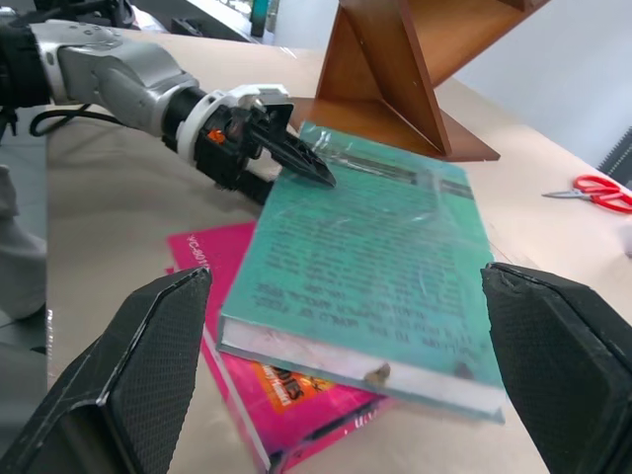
The image puts the point at <298, 288> at a depth of 21.0 centimetres.
Of the point at <395, 378> and the point at <555, 356>, the one sitting further away is the point at <395, 378>.
Comparing how far the point at <546, 382> and the point at <378, 110> are from the camera, the nearer is the point at <546, 382>.
